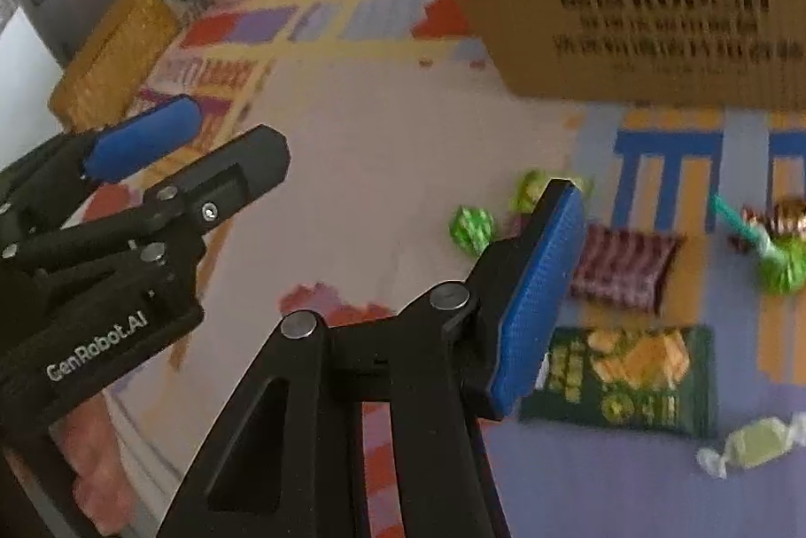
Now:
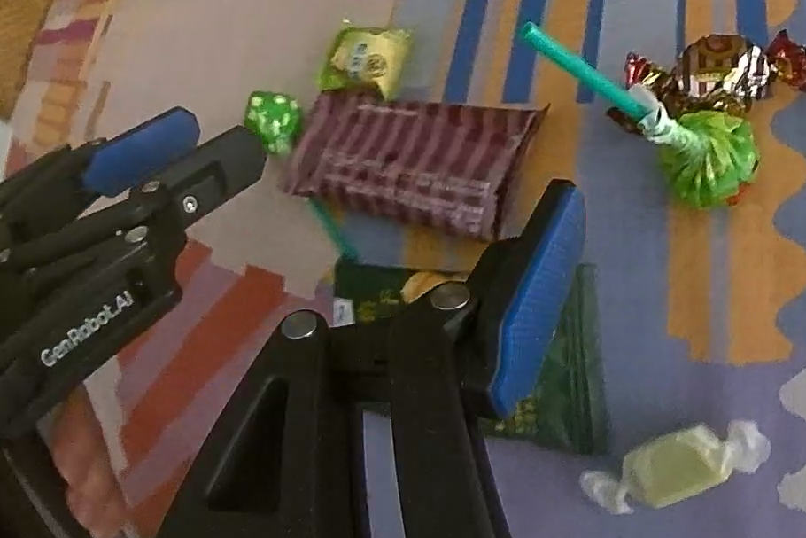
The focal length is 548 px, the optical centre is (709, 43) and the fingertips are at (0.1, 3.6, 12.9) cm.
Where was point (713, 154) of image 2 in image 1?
[791, 263]
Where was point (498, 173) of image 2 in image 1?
[656, 272]
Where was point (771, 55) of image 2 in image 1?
out of view
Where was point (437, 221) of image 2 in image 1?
[617, 301]
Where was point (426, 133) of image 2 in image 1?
[605, 246]
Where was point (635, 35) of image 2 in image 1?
[740, 193]
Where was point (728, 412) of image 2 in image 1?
[791, 411]
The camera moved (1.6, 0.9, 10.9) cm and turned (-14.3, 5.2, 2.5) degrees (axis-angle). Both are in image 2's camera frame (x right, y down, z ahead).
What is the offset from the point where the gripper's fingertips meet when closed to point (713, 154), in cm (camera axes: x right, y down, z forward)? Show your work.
Match in image 1: (791, 263)
Lens distortion: too large to triangulate
Depth ≈ 12.9 cm
Right of the camera = (x - centre x) * depth / focal length = (713 - 709) * 12.9 / 548 = 0.1 cm
Down from the camera = (y - centre y) * depth / focal length = (154 - 43) * 12.9 / 548 = 2.6 cm
Offset = (right, down, depth) - fingertips = (0.1, 2.6, 12.9) - (0.1, 3.6, 12.9) = (0.0, -1.0, 0.0) cm
Between the fingers? yes
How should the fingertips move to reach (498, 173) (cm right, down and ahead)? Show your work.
Match in image 1: (656, 272)
Lens distortion: too large to triangulate
Depth ≈ 14.4 cm
Right of the camera ≈ -6.0 cm
Down from the camera ≈ 3.7 cm
Offset = (right, down, depth) - fingertips = (-6.0, 3.7, 14.4) - (0.1, 3.6, 12.9) = (-6.1, 0.1, 1.5) cm
Between the fingers? no
